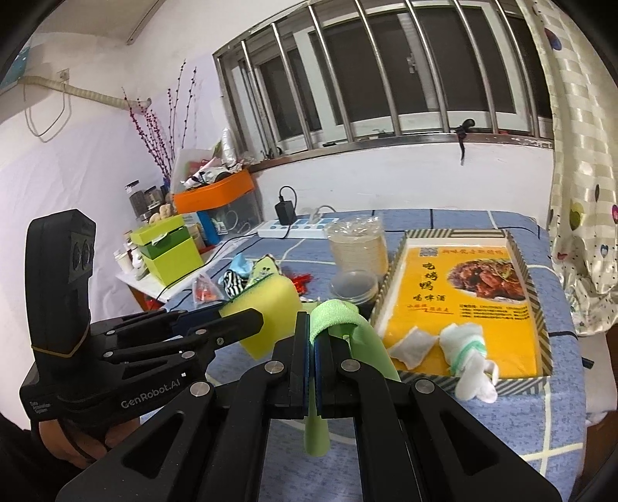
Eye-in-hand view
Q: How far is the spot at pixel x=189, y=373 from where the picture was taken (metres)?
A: 0.090 metres
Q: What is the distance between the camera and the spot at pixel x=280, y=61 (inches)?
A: 26.6 inches
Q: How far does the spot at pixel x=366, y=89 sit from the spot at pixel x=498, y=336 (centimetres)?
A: 71.0 centimetres
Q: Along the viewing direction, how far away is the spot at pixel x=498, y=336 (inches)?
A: 8.3 inches
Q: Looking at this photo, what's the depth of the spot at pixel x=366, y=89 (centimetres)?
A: 57.0 centimetres
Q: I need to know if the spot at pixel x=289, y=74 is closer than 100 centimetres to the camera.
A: Yes
